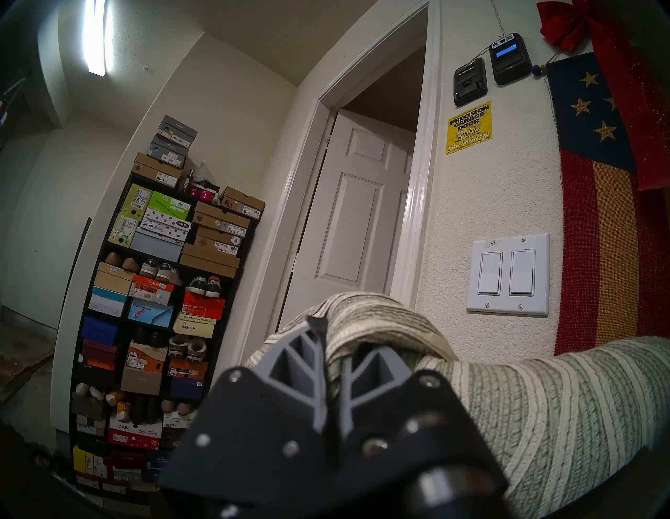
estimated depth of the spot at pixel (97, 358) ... 100.7 centimeters.
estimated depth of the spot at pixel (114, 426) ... 98.2 centimeters.
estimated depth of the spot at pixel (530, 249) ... 32.7 centimeters.
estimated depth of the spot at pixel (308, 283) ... 122.0 centimeters.
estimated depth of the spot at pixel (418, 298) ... 46.0 centimeters.
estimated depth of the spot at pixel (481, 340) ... 34.7 centimeters.
